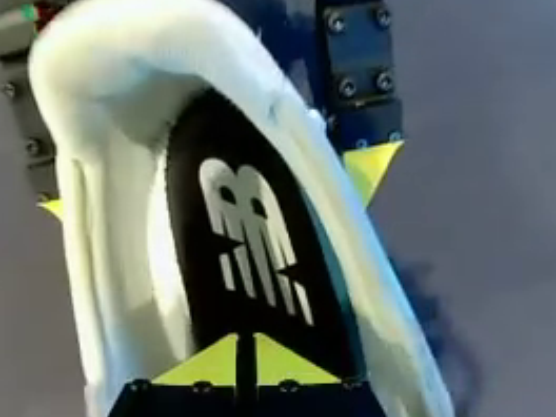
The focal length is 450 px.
Question: depth check: the surface at (108, 205) vs the surface at (11, 249), which is farther
Tell me briefly.
Answer: It's the surface at (11, 249).

Question: depth check: the surface at (487, 87) vs the insole located at (251, 245), which is farther
Tell me briefly.
Answer: It's the surface at (487, 87).

Question: What's the distance from my viewpoint to the surface at (110, 251)? Tell me briefly.
Answer: Close to 11 cm.

Question: I need the actual distance from the insole located at (251, 245) to the surface at (487, 87), not the on-screen one. Tell me briefly.
Answer: It's about 15 cm.

Question: the depth at the surface at (121, 232)? Tell me briefly.
Answer: 11 cm from the camera.

